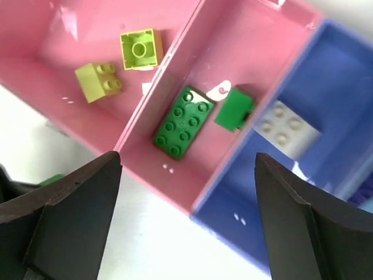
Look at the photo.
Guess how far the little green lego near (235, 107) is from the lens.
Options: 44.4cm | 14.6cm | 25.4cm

25.4cm

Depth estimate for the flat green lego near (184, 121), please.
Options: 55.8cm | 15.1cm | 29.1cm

29.1cm

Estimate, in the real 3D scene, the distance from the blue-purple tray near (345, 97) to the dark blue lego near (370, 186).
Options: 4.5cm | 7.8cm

7.8cm

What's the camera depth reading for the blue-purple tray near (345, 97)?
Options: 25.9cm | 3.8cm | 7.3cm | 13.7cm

25.9cm

